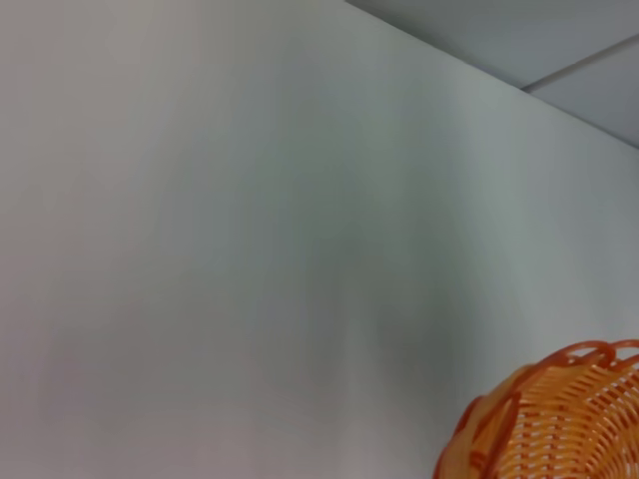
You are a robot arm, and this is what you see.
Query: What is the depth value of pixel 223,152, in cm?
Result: 29.4
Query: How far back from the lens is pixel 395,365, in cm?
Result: 33.2
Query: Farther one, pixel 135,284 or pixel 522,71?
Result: pixel 522,71
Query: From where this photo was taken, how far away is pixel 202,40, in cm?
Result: 29.9
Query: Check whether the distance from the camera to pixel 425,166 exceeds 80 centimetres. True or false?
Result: false
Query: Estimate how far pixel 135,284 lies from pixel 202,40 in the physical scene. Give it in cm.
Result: 12.4
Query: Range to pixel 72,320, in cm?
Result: 24.6
